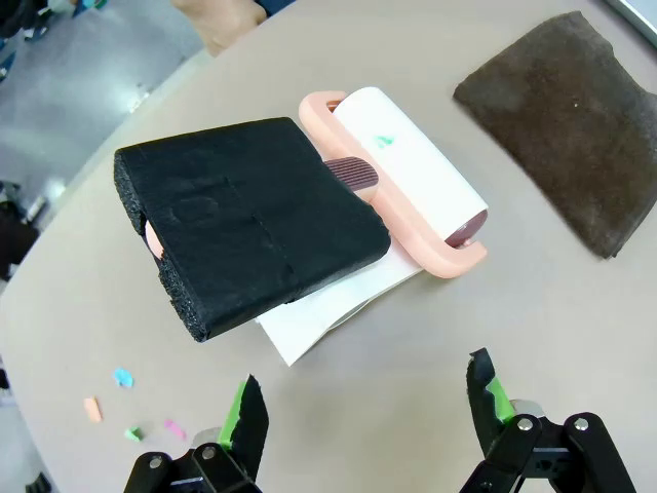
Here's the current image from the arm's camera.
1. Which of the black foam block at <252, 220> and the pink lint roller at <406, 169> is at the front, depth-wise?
the black foam block
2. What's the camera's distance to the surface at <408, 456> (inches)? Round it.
9 inches
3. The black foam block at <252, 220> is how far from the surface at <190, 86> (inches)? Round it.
10 inches
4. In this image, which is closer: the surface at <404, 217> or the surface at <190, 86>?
the surface at <404, 217>
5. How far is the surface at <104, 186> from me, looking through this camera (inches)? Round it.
12 inches
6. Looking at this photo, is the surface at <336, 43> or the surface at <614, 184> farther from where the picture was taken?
the surface at <336, 43>
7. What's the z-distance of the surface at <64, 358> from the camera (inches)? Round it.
11 inches
